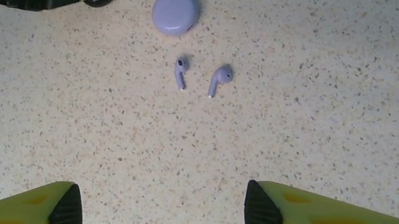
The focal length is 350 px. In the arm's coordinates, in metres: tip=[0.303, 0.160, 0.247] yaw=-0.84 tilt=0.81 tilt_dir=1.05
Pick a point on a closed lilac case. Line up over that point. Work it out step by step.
Closed lilac case: at (176, 11)
Spot straight below the gripper: (245, 183)
Offset right in the image ≈ -0.054 m
Offset up in the image ≈ 0.167 m
Image right, in the arm's axes = (cos(yaw), sin(yaw)) = (cos(-0.84), sin(-0.84)) = (0.667, -0.745)
Image up, in the arm's axes = (-sin(yaw), cos(yaw)) = (0.745, 0.667)
Move = offset right * image right + offset up * image up = -0.054 * (0.667, -0.745) + 0.167 * (0.745, 0.667) = (0.088, 0.152) m
New position = tip + move = (0.303, 0.160) + (0.088, 0.152) = (0.391, 0.312) m
Length of the move = sqrt(0.088^2 + 0.152^2) = 0.176 m
Lined up to begin with (within 0.02 m)? 0.176 >= 0.02, so no
